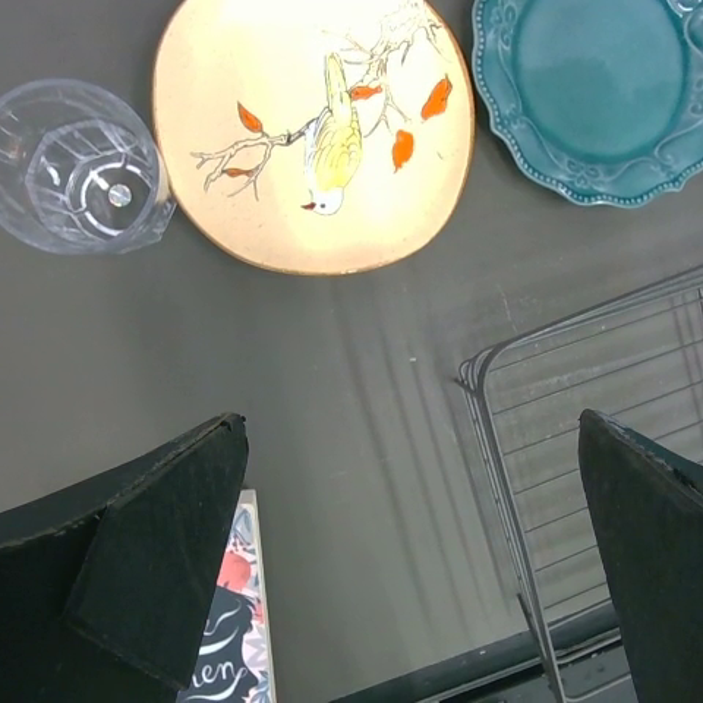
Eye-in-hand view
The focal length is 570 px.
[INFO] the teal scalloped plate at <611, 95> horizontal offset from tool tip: right: 14.5 centimetres
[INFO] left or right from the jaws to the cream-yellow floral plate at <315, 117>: left
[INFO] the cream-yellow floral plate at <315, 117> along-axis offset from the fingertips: 27.5 centimetres
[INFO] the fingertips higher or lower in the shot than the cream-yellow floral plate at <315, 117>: lower
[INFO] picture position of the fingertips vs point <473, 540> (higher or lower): higher
